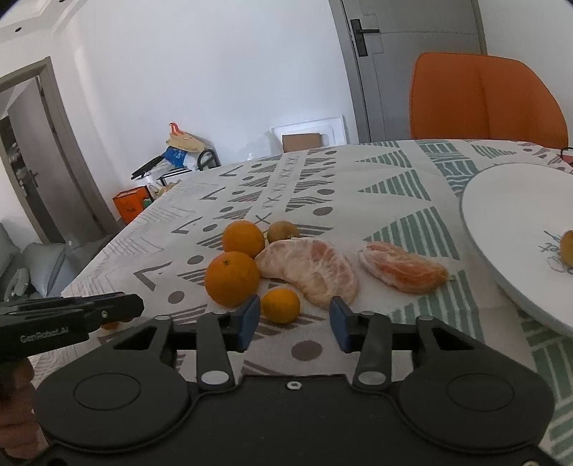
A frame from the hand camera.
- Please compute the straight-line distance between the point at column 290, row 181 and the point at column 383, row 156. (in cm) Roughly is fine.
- 14 centimetres
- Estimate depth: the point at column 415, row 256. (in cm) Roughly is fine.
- 18 centimetres
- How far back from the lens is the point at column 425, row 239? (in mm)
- 197 millimetres
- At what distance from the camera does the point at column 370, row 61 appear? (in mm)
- 1229 millimetres
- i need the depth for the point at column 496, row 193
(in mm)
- 182 millimetres
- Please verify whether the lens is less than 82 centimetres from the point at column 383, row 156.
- Yes
